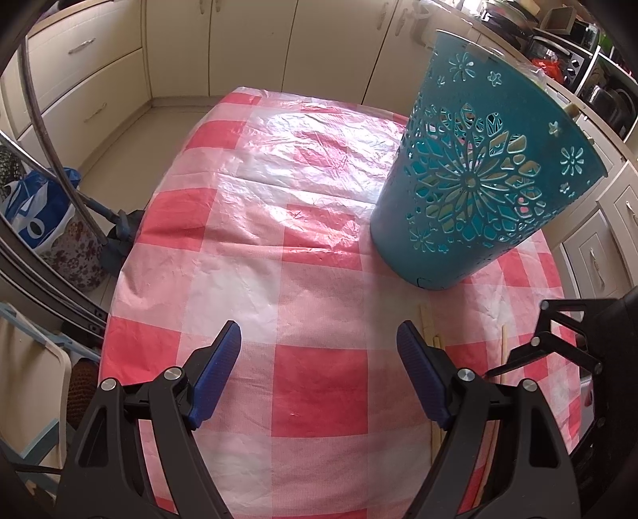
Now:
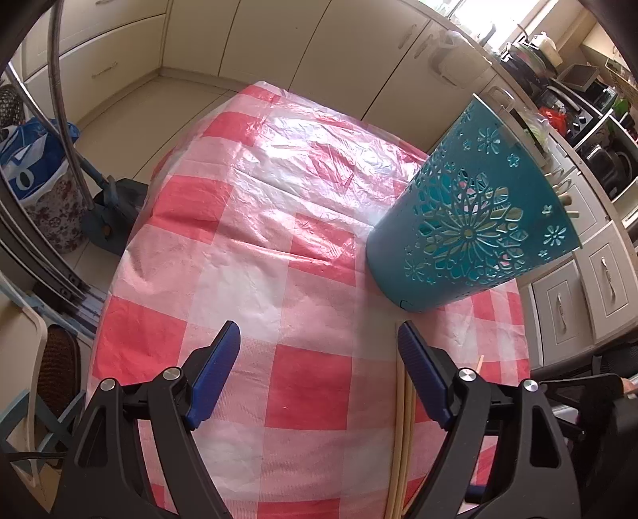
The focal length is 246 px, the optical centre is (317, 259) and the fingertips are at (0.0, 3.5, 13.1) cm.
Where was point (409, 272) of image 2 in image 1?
[417, 243]
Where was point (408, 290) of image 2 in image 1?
[422, 265]
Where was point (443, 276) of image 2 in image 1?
[455, 240]
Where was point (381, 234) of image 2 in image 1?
[382, 209]
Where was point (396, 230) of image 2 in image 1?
[395, 199]
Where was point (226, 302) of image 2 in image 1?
[219, 307]
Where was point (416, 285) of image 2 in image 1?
[428, 257]
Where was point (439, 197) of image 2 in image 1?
[428, 148]
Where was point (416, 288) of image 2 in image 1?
[430, 261]
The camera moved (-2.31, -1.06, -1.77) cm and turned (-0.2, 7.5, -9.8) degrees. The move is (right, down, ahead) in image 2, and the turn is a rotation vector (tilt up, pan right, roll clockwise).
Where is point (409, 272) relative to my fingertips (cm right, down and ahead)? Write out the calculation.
Same point in image 1: (417, 243)
Lens distortion: small
Corrected for the turn = (417, 243) rotated by (0.2, -7.5, 9.8) degrees = (383, 257)
Shift in x = 383 - 409 = -26 px
Pixels from centre = 383 - 317 = 66 px
Depth = (focal length * move right - pixels from centre * move ahead) / shift = (246 * (-2.31) - 66 * (-1.77)) / (-26) = (-568.26 - (-116.82)) / (-26) = -451.44 / (-26) = 17.4 cm
Right of the camera ≈ 6.8 cm
Down from the camera ≈ 0.9 cm
From the fingertips = (right, down, depth) - fingertips = (6.8, 0.9, 17.4) - (0.0, 3.5, 13.1) = (6.8, -2.6, 4.3) cm
Between the fingers? no
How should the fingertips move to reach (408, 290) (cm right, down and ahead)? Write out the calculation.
Same point in image 1: (422, 265)
Lens distortion: small
Corrected for the turn = (422, 265) rotated by (0.2, -7.5, 9.8) degrees = (384, 278)
Shift in x = 384 - 408 = -24 px
Pixels from centre = 384 - 317 = 67 px
Depth = (focal length * move right - pixels from centre * move ahead) / shift = (246 * (-2.31) - 67 * (-1.77)) / (-24) = (-568.26 - (-118.59)) / (-24) = -449.67 / (-24) = 18.7 cm
Right of the camera ≈ 7.4 cm
Down from the camera ≈ 2.5 cm
From the fingertips = (right, down, depth) - fingertips = (7.4, 2.5, 18.7) - (0.0, 3.5, 13.1) = (7.4, -1.0, 5.6) cm
Between the fingers? no
